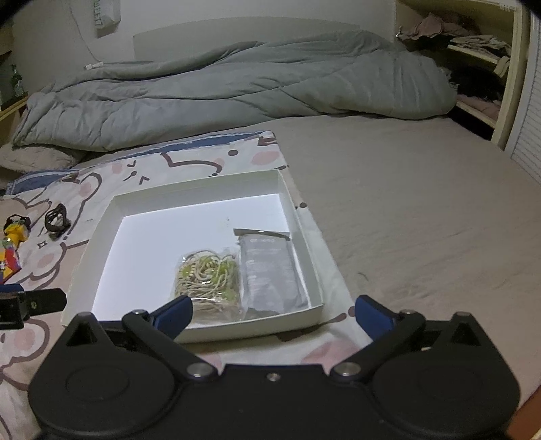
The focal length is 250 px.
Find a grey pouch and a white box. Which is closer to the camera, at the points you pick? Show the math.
Grey pouch: pixel (273, 287), depth ≈ 28.6 cm
White box: pixel (126, 269), depth ≈ 33.3 cm
Comparison: 28.6 < 33.3
Closer: grey pouch
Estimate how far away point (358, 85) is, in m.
0.738
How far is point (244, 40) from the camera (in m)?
0.929
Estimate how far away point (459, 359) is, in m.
0.051
